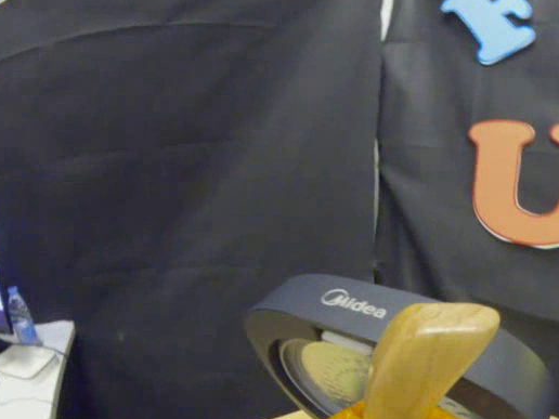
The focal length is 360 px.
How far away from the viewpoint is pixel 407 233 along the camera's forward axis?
84.4cm

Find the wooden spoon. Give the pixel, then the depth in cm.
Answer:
[430,362], 7.7 cm

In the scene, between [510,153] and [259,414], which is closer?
[510,153]

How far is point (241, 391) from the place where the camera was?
1071 millimetres

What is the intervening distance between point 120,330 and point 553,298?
4.247 feet

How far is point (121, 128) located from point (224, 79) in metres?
0.38

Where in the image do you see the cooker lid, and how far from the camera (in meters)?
[352, 309], 0.143 meters

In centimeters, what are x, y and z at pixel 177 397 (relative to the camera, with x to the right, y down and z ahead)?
(-44.3, 74.7, 109.6)

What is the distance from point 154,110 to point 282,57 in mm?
470

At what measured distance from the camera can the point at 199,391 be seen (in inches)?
43.01

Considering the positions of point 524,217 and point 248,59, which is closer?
point 524,217

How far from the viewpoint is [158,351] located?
3.731ft

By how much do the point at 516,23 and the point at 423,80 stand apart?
313 mm

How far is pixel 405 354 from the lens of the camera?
80 mm

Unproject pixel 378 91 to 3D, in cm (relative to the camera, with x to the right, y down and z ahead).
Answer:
(24.5, -37.7, 88.7)

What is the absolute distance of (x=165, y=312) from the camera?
3.772ft

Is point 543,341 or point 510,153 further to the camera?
point 510,153

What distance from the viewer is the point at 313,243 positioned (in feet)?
3.11

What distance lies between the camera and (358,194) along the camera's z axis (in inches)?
35.36
